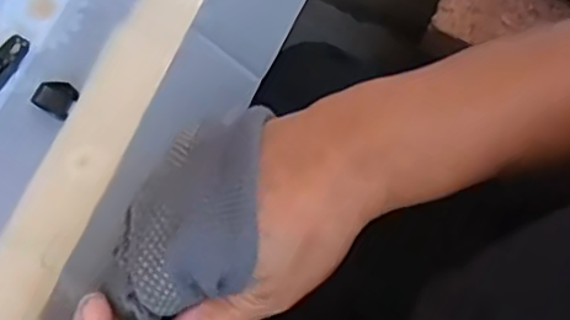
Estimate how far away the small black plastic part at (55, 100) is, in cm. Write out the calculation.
Edge pixels: (36, 87), (70, 107)
Actual size: about 2.2 cm
Size in the image = sqrt((70 - 36)^2 + (107 - 87)^2) = 39 px
Focal length: about 710 px
Distance from the camera = focal length * actual size / size in the image = 710 * 2.2 / 39 = 40.1 cm
